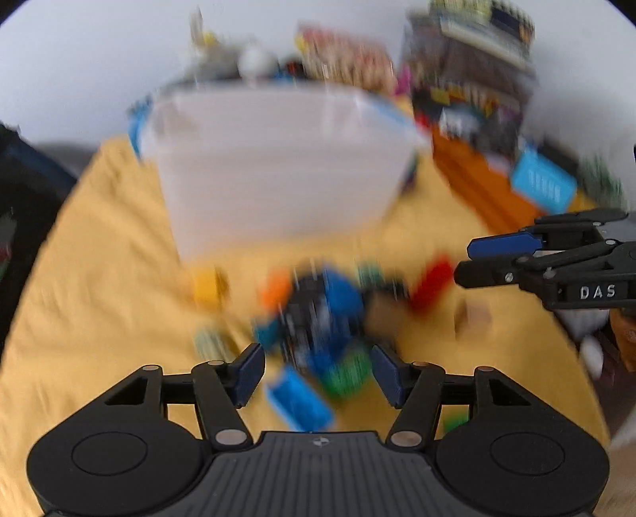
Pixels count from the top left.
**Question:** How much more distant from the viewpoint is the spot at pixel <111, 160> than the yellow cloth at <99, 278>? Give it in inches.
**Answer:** 4.5

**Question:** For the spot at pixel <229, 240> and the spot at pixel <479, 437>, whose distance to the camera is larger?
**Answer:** spot at pixel <229, 240>

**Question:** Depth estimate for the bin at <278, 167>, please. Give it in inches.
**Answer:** 8.8

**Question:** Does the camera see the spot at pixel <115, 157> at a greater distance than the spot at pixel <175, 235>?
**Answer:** Yes.

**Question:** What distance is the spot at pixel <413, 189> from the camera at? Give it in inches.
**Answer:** 17.5

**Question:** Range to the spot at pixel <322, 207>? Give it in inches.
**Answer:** 10.9

